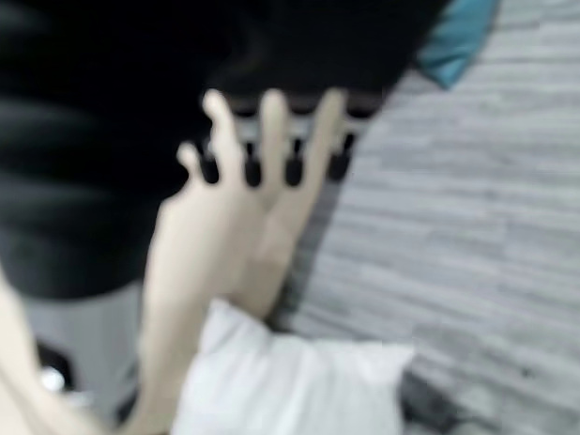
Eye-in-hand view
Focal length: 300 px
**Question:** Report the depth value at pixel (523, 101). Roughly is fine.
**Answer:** Pixel (523, 101) sits about 26 in away.

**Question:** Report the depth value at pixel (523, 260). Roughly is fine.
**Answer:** Pixel (523, 260) sits about 22 in away.

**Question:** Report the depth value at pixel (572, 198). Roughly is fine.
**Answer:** Pixel (572, 198) sits about 22 in away.

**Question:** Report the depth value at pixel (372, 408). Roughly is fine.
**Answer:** Pixel (372, 408) sits about 18 in away.

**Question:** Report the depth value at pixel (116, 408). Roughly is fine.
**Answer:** Pixel (116, 408) sits about 3 in away.

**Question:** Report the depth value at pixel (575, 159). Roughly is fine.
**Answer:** Pixel (575, 159) sits about 23 in away.

